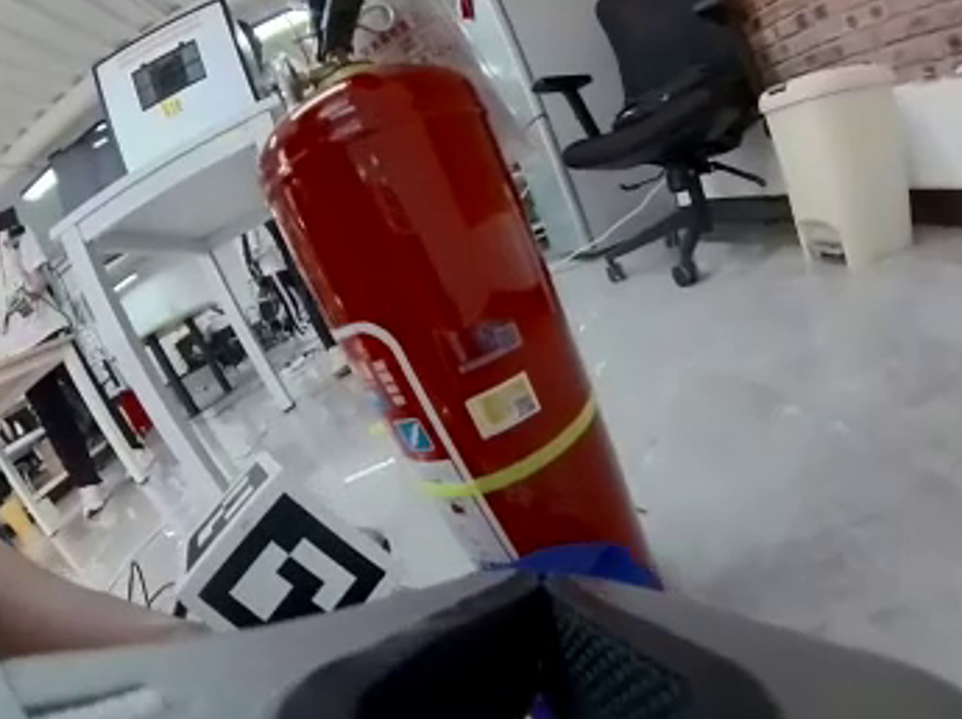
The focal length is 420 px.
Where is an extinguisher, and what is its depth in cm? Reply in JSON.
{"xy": [430, 324], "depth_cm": 18.7}
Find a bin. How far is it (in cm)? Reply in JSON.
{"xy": [840, 163], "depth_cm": 68.5}
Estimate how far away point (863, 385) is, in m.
0.449
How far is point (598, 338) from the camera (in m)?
0.940
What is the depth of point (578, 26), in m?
1.575
